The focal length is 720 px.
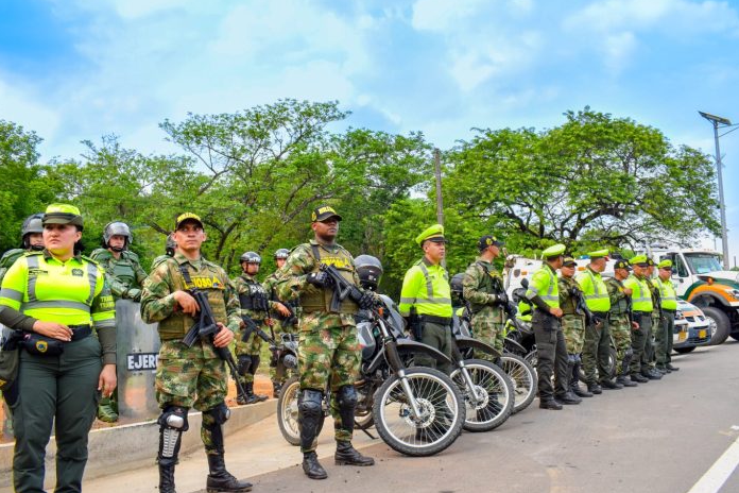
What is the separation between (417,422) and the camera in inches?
238

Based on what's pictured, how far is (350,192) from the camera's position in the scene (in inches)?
1323

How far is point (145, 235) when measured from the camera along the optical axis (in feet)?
116

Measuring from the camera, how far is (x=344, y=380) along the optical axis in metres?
5.73

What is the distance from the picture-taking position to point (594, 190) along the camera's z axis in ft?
98.4

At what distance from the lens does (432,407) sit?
19.9ft

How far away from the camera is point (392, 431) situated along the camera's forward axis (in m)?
6.10

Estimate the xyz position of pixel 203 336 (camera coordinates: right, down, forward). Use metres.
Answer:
(-1.12, 0.60, 4.84)

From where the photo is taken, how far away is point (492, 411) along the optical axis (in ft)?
23.6

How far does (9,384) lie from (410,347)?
347cm

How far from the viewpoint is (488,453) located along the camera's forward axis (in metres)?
6.14

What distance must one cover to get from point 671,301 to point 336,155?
70.9 feet

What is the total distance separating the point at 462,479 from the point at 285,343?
8.86ft

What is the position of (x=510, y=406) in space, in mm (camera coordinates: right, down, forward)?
(1379, 1566, 7048)

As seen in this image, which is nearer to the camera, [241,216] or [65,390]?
[65,390]

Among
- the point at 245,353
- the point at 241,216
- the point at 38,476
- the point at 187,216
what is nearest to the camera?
the point at 38,476

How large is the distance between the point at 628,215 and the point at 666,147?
3688 mm

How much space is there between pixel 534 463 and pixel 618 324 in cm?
564

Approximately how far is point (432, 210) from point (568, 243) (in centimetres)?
683

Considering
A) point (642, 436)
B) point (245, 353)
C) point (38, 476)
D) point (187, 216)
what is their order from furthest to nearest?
1. point (245, 353)
2. point (642, 436)
3. point (187, 216)
4. point (38, 476)

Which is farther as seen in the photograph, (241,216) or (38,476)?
(241,216)

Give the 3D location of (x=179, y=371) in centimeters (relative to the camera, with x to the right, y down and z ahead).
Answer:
(-128, 84, 485)
